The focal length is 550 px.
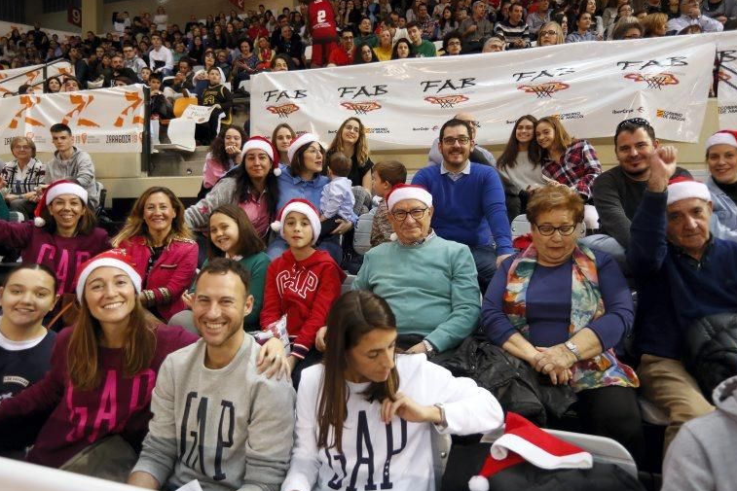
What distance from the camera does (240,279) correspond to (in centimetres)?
186

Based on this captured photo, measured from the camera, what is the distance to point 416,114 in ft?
18.6

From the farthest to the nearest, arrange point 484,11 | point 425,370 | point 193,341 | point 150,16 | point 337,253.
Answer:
point 150,16
point 484,11
point 337,253
point 193,341
point 425,370

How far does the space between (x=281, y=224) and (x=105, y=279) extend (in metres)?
1.05

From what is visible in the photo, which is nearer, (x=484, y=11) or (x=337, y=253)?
(x=337, y=253)

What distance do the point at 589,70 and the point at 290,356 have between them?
4143 millimetres

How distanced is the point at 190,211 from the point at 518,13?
20.1 ft

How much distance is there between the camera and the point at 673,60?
187 inches

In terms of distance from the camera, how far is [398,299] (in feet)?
7.83

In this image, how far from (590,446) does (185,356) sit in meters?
1.26

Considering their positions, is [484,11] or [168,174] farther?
[484,11]

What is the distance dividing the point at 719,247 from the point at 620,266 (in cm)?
38

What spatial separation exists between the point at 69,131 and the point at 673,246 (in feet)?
17.8

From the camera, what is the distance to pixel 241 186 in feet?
12.4

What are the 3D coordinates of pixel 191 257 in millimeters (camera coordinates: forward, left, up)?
(3105, 999, -66)

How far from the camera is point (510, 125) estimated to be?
535 cm

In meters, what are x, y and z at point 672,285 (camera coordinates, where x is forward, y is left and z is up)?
(2.12, -1.17, -0.15)

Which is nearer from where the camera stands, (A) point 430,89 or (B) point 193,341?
(B) point 193,341

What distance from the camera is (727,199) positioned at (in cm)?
258

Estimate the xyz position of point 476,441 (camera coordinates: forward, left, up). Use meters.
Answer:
(1.71, -0.33, -0.61)

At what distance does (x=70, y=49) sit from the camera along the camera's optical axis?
39.5 feet

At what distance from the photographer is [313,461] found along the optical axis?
5.44 ft

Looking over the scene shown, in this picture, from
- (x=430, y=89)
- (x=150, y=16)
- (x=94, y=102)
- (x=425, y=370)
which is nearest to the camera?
(x=425, y=370)
